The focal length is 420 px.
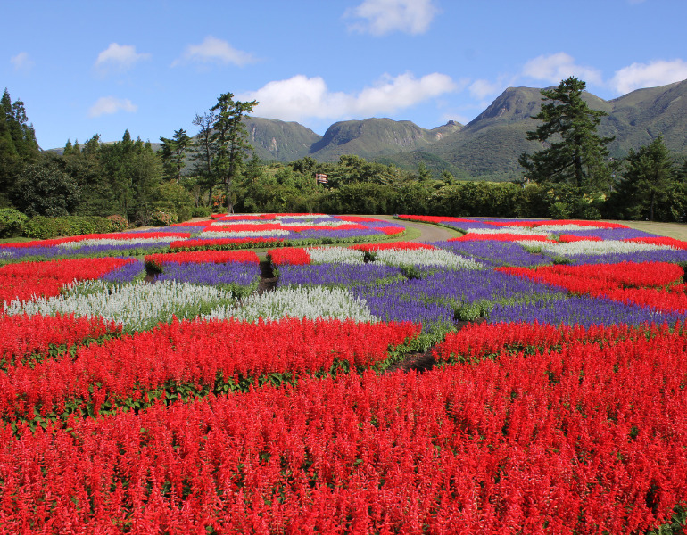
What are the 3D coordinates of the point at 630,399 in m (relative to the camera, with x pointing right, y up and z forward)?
(2.95, -1.35, 4.32)

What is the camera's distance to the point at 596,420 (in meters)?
3.80

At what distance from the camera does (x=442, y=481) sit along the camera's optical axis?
290cm

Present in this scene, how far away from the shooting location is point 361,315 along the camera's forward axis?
7645mm

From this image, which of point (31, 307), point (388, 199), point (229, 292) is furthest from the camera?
point (388, 199)

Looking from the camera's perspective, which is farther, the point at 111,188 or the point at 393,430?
the point at 111,188

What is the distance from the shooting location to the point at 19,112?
70.2 m

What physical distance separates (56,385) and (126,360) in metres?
0.73

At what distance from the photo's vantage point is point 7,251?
1578cm

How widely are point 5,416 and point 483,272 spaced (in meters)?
11.1

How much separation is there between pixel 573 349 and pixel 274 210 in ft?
173

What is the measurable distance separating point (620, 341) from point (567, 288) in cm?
408

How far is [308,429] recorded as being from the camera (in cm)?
371

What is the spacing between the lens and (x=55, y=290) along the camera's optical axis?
906 cm

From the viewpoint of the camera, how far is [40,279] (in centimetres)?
1021

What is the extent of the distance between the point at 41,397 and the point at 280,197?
54.0 m

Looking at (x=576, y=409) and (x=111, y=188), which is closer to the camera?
(x=576, y=409)

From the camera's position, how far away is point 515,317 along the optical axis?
7430mm

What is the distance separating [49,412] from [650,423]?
5692 mm

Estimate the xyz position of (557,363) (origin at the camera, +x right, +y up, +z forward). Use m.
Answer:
(2.63, -1.18, 5.17)

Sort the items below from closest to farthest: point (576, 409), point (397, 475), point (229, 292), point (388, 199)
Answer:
point (397, 475), point (576, 409), point (229, 292), point (388, 199)

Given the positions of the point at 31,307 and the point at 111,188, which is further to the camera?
the point at 111,188

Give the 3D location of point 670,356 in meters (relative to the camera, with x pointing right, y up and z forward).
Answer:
(4.04, -1.10, 5.18)
